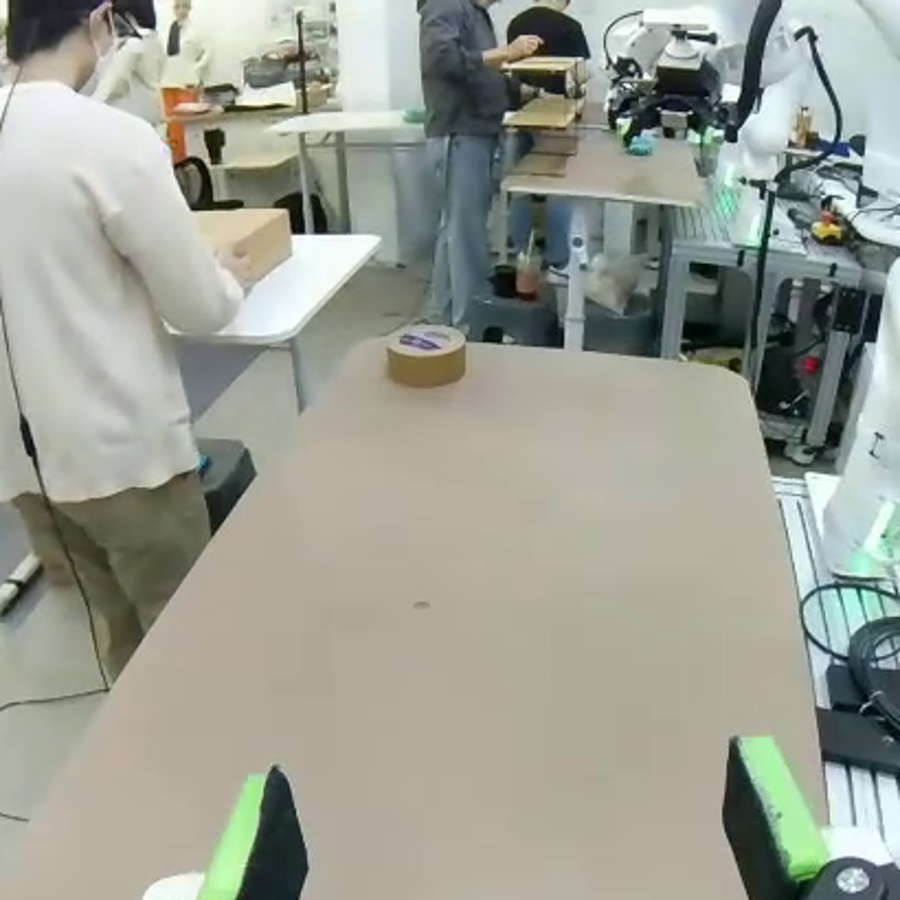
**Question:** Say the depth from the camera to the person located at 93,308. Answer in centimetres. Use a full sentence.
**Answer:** From the lens, the person located at 93,308 is about 98.7 cm away.

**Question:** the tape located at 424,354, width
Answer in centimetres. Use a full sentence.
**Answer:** The physical width of the tape located at 424,354 comes out to 10.4 cm.

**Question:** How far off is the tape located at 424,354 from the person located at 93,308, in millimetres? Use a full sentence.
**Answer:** From the person located at 93,308 to the tape located at 424,354 it is 461 mm.

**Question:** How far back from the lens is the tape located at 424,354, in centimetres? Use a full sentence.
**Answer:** The tape located at 424,354 is at a depth of 105.1 cm.

